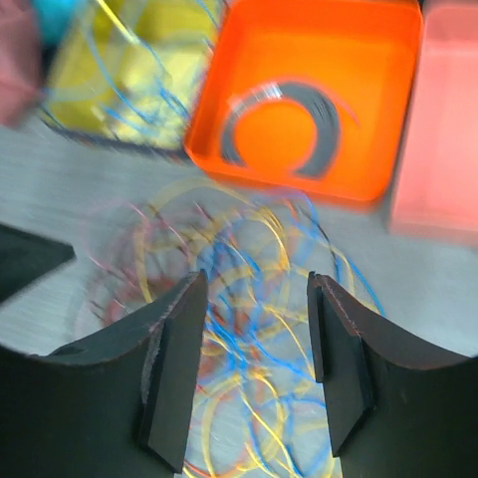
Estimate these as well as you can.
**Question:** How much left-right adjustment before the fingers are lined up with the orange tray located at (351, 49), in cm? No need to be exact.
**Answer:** right by 9

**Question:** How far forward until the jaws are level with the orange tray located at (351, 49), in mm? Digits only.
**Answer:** 329

